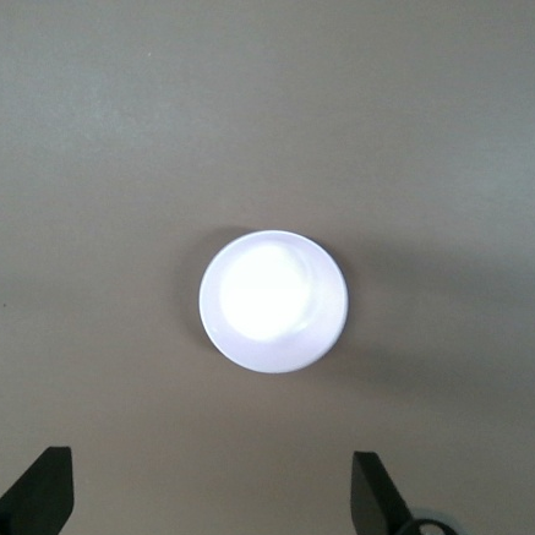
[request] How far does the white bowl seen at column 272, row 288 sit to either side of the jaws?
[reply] 3.7cm to the right
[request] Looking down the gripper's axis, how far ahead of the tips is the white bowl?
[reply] About 26.7cm
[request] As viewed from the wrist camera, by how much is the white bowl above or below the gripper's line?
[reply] 4.9cm up
